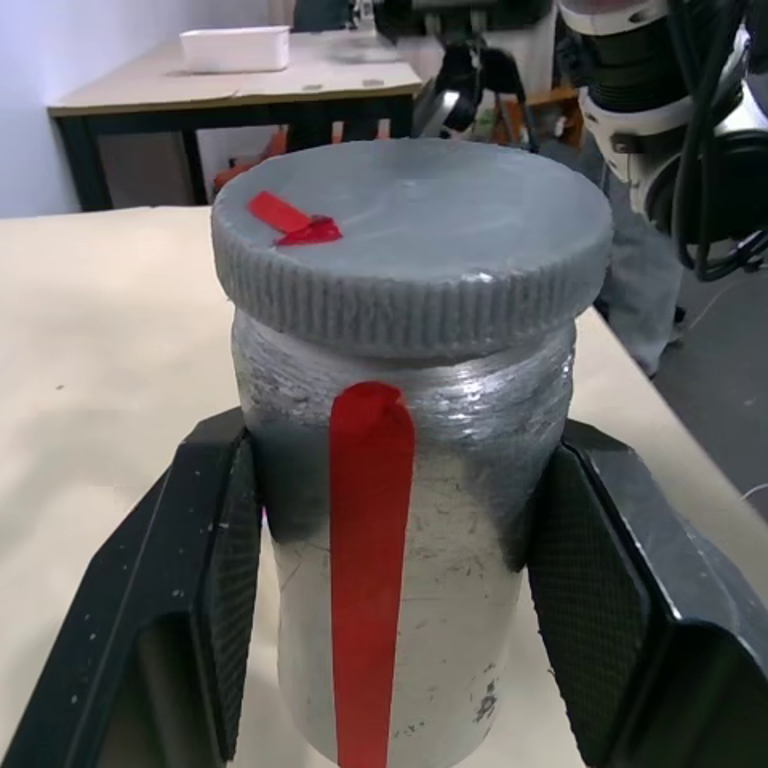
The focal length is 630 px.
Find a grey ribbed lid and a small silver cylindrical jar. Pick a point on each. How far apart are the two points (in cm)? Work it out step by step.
Grey ribbed lid: pixel (474, 247), depth: about 6.5 cm
Small silver cylindrical jar: pixel (460, 276), depth: about 6.0 cm
Offset across the image: about 0.5 cm
Depth offset = 6.5 - 6.0 = 0.5 cm
Distance = sqrt(offset across the image^2 + depth offset^2) = sqrt(0.5^2 + 0.5^2) = 0.7 cm
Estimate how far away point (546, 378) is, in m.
0.071
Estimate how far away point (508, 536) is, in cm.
8.0
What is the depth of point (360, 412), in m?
0.068
